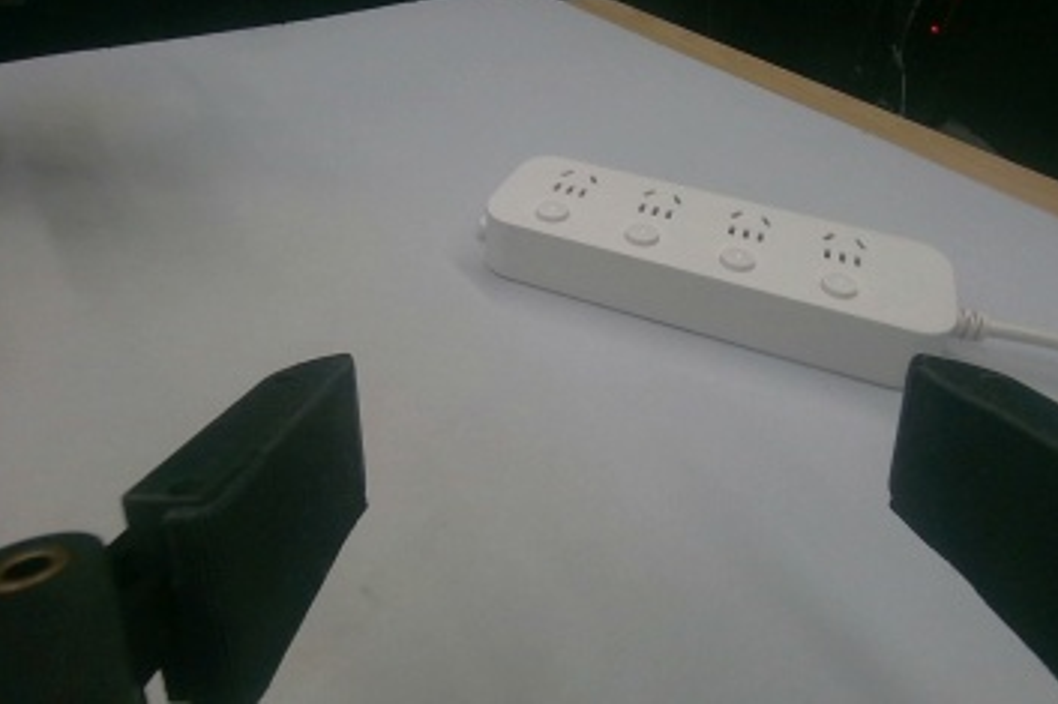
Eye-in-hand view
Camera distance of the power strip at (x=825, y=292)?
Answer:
26.0 cm.
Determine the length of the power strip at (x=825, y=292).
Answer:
19.8 cm.
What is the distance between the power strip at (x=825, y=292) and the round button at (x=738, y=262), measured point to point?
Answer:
3.6 cm.
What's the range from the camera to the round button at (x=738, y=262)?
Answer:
27.0 cm.
